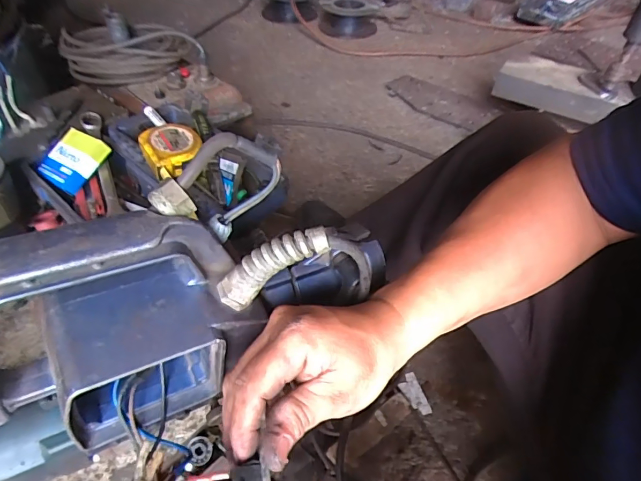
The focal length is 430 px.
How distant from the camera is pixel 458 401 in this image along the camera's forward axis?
0.759m

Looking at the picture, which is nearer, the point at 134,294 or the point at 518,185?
the point at 134,294

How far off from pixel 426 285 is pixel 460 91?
1.360 m

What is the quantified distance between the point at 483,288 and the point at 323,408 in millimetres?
151

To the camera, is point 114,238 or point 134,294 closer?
point 114,238

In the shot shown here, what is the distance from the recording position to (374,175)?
116.5 cm

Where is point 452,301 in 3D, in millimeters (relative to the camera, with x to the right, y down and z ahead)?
(97, 45, 311)

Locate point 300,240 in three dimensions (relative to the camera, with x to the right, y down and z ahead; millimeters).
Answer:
(-13, 0, 271)

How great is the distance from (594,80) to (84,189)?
4.044 feet

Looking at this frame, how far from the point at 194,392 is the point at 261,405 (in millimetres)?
112

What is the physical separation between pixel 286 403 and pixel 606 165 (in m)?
0.284

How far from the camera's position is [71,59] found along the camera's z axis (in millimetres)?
793

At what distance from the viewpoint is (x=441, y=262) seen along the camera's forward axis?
319mm

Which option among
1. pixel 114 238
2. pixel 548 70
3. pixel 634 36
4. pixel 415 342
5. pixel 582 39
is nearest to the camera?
pixel 114 238

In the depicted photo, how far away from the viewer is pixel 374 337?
0.275 meters

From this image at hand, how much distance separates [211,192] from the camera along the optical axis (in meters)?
0.533

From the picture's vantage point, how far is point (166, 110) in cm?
66.4

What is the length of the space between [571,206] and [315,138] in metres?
0.978

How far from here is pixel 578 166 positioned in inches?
13.32

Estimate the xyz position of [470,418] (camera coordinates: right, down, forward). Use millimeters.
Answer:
(262, 310, 741)

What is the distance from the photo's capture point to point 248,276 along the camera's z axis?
0.281 metres

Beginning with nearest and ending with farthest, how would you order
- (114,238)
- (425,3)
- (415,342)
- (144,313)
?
1. (114,238)
2. (144,313)
3. (415,342)
4. (425,3)

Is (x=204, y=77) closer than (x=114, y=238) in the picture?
No
